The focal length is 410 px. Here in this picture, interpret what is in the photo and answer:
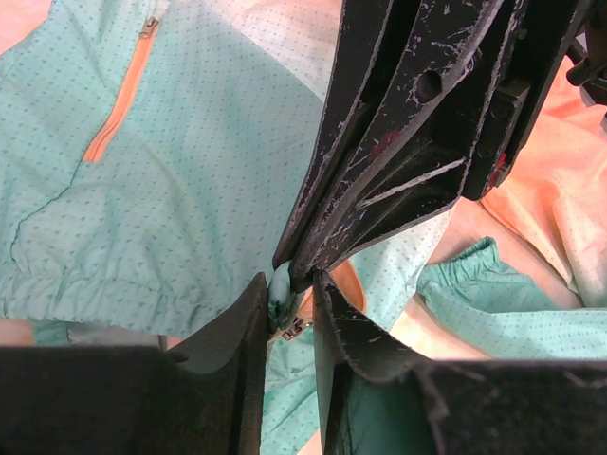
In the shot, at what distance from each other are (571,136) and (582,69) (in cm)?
22.4

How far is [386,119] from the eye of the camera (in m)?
0.127

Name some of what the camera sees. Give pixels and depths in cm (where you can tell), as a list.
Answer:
- small metal zipper slider [294, 328]
- jacket [170, 171]: 29.4 cm

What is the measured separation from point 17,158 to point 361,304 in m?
0.247

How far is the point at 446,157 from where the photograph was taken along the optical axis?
0.515ft

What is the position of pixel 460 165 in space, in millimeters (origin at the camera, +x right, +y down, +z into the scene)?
(60, -24, 158)

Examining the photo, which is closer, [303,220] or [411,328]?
[303,220]

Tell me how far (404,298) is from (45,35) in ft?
1.077

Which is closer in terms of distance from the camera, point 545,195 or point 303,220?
point 303,220

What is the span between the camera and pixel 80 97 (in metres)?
0.285

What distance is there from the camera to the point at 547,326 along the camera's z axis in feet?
0.989

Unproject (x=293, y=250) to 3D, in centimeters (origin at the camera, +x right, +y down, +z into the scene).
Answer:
(-0.4, 0.8, 14.7)

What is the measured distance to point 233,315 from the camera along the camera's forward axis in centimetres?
10.2

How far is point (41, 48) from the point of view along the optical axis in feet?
0.945

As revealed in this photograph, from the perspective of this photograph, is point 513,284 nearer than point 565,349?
No

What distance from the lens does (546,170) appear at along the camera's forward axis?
38.2 cm

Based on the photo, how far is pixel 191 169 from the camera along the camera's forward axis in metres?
0.300
